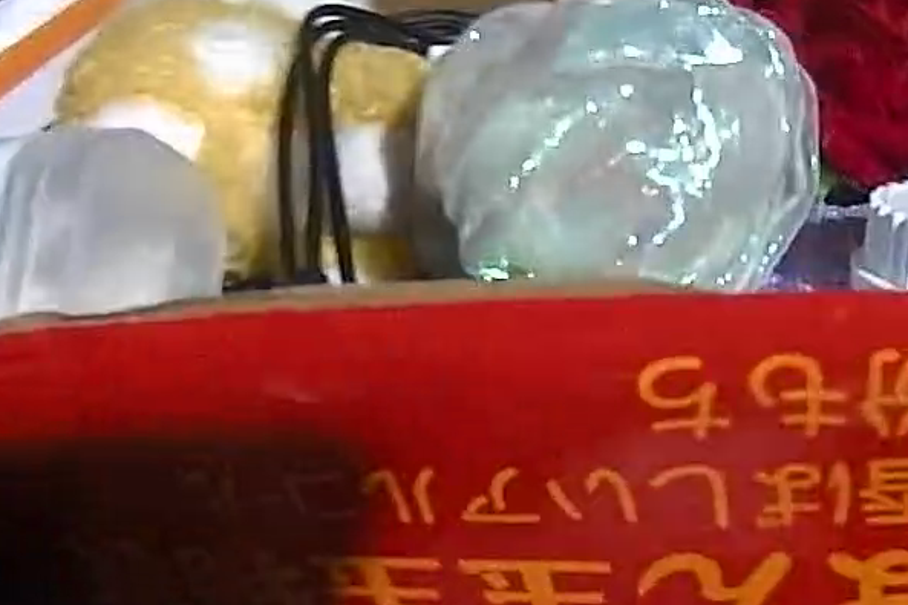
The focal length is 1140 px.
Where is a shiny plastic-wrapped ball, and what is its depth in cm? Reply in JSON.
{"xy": [625, 149], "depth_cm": 15.0}
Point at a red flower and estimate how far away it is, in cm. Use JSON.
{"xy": [873, 52], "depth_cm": 20.5}
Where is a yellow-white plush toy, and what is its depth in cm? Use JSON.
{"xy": [247, 68], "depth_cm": 19.4}
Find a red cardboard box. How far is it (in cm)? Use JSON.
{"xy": [721, 501], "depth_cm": 13.0}
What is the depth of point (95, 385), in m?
0.13
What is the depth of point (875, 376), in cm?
11.6
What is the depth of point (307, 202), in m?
0.18
